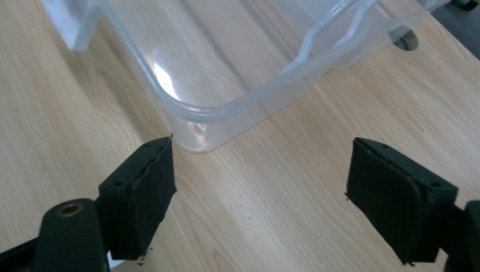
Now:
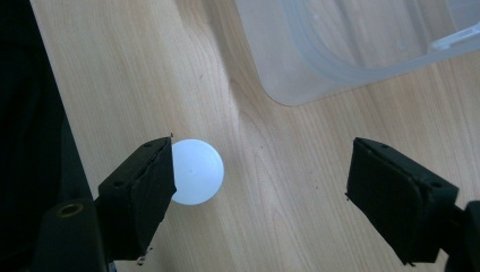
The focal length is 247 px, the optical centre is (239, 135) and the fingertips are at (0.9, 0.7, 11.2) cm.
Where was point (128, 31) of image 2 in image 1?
[43, 127]
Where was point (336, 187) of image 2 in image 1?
[268, 212]
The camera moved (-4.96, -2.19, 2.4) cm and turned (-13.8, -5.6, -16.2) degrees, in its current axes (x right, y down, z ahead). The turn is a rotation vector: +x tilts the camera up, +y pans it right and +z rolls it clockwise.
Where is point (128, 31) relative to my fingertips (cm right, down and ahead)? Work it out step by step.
Match in image 1: (43, 127)
Lens distortion: small
Without the rotation = (43, 127) rotated by (13.8, 5.6, 16.2) degrees = (87, 17)
Shift in x = 87 - 128 = -41 px
Pixels from centre = 87 - 239 = -152 px
Depth = (focal length * move right - pixels from centre * move ahead) / shift = (247 * (-4.96) - (-152) * 2.4) / (-41) = (-1225.12 - (-364.8)) / (-41) = -860.32 / (-41) = 21.0 cm
Right of the camera: about -9.6 cm
Down from the camera: about -9.0 cm
From the fingertips = (right, down, depth) - fingertips = (-9.6, -9.0, 21.0) - (0.9, 0.7, 11.2) = (-10.5, -9.7, 9.8) cm
Between the fingers? no
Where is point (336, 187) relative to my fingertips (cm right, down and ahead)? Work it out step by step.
Match in image 1: (268, 212)
Lens distortion: small
Without the rotation = (268, 212) rotated by (13.8, 5.6, 16.2) degrees = (277, 160)
Shift in x = 277 - 336 = -59 px
Pixels from centre = 277 - 239 = 38 px
Depth = (focal length * move right - pixels from centre * move ahead) / shift = (247 * (-4.96) - 38 * 2.4) / (-59) = (-1225.12 - 91.2) / (-59) = -1316.32 / (-59) = 22.3 cm
Right of the camera = (x - centre x) * depth / focal length = (336 - 239) * 22.3 / 247 = 8.8 cm
Down from the camera = (y - centre y) * depth / focal length = (187 - 135) * 22.3 / 247 = 4.7 cm
From the fingertips = (right, down, depth) - fingertips = (8.8, 4.7, 22.3) - (0.9, 0.7, 11.2) = (7.9, 4.0, 11.1) cm
Between the fingers? no
